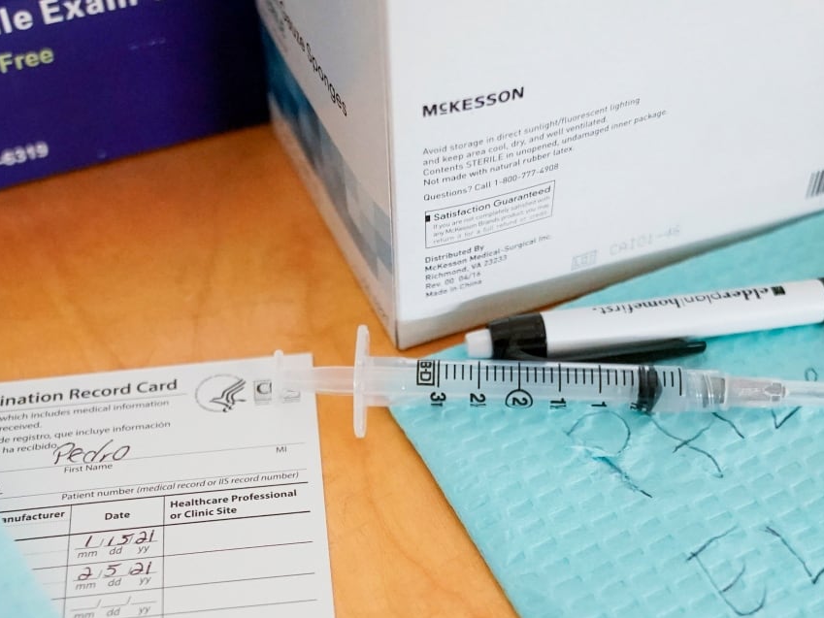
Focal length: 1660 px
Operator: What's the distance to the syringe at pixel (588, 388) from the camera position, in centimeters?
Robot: 36.9 cm
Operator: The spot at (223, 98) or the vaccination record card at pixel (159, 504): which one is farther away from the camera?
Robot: the spot at (223, 98)
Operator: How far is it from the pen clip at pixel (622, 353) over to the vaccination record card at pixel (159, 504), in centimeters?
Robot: 10.7 cm
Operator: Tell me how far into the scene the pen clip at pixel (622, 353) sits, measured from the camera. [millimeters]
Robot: 374 mm
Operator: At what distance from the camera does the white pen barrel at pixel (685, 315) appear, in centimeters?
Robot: 37.7 cm
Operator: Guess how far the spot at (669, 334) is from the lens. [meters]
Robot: 0.377 m
